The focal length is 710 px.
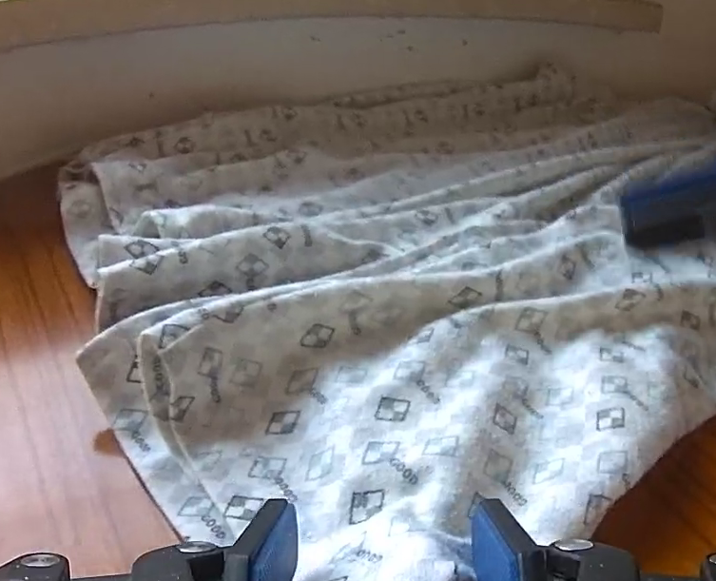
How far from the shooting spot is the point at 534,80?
555mm

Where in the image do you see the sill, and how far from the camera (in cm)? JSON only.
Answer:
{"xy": [181, 9], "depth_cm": 37.8}

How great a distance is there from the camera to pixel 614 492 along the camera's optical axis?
185 millimetres

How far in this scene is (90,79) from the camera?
0.407 meters

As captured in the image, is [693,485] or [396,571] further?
[693,485]

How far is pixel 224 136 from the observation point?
402mm

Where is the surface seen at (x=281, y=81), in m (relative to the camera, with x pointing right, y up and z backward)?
(-0.053, 0.144, -0.477)

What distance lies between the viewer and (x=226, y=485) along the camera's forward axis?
0.188m

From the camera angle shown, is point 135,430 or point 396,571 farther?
point 135,430

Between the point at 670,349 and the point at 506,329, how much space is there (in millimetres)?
66

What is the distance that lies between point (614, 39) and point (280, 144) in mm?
377

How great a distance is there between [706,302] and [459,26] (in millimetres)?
345

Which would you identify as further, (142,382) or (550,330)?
(550,330)

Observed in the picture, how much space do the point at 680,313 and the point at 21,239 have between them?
300 mm

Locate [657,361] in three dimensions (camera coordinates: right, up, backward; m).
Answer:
(0.105, -0.024, -0.236)

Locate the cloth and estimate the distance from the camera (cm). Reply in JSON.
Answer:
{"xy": [371, 360], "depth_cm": 22.8}

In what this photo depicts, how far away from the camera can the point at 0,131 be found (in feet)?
1.278

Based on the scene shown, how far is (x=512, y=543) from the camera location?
10.8 centimetres

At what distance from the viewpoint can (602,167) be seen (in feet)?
1.423
